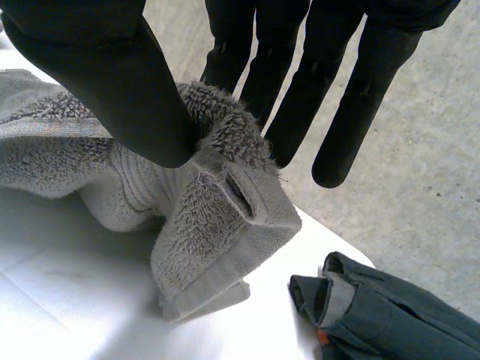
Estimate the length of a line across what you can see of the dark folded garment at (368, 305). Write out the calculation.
Actual span: about 19.5 cm
Opposite edges: (295, 305), (448, 305)
Span in the image = 448 - 295 = 153 px
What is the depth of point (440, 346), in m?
0.31
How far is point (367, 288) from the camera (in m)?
0.34
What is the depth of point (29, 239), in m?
0.28
